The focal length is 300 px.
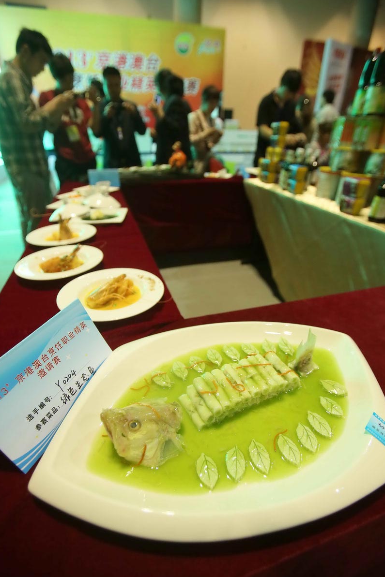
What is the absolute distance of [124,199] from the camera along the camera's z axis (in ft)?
8.06

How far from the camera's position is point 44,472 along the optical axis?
403 mm

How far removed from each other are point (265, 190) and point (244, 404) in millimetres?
2314

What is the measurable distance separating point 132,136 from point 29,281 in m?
2.45

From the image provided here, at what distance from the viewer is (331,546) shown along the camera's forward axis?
0.39m

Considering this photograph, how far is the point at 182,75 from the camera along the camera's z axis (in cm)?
489

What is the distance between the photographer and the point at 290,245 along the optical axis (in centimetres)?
235

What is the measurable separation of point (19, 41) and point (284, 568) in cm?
278

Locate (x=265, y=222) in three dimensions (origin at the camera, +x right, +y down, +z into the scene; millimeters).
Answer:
(650, -591, 2728)

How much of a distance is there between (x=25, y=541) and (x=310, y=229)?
2.09m

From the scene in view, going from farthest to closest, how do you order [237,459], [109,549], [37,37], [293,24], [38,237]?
[293,24] → [37,37] → [38,237] → [237,459] → [109,549]

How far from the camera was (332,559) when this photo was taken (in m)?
0.42

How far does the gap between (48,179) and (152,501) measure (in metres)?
2.68

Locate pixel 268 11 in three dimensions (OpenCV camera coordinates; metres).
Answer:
(1.33, -4.83, 5.41)

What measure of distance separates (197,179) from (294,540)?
282cm

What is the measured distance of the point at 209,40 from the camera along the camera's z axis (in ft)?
15.8

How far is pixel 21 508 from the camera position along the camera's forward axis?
42cm

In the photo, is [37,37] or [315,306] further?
[37,37]

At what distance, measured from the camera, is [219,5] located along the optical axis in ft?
16.8

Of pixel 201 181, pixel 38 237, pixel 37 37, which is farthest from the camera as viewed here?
pixel 201 181

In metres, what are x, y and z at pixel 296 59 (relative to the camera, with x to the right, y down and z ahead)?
(1.99, -4.39, 5.93)

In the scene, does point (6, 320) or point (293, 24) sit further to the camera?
point (293, 24)

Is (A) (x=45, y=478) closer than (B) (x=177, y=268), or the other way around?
(A) (x=45, y=478)
